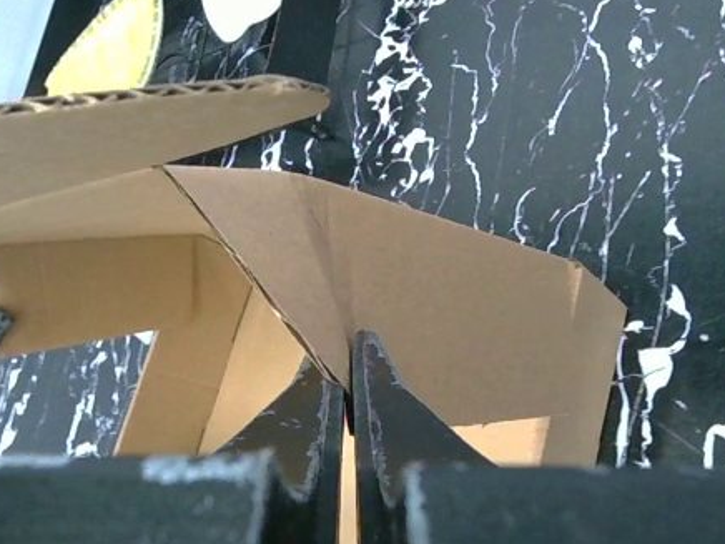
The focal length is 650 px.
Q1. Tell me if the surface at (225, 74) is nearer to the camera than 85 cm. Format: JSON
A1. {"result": true}

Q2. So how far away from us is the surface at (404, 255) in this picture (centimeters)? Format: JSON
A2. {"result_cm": 15.8}

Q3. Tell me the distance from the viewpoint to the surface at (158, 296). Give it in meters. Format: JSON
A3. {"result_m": 0.365}

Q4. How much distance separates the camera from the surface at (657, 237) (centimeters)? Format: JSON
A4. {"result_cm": 29.4}

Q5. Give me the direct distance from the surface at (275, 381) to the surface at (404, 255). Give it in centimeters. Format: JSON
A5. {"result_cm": 22.9}

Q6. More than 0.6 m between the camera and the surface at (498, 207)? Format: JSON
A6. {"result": false}

